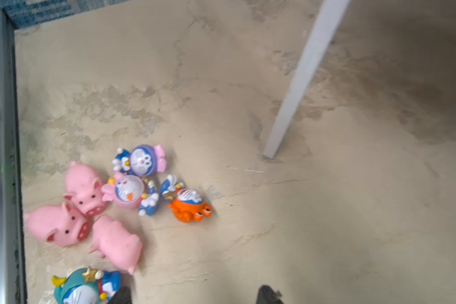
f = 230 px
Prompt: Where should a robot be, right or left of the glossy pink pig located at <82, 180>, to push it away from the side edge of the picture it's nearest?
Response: Left

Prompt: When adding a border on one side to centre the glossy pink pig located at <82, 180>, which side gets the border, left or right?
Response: Left

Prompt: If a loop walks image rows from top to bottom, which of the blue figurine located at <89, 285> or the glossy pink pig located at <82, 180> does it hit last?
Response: The blue figurine

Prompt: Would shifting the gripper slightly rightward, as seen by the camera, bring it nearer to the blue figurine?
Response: No

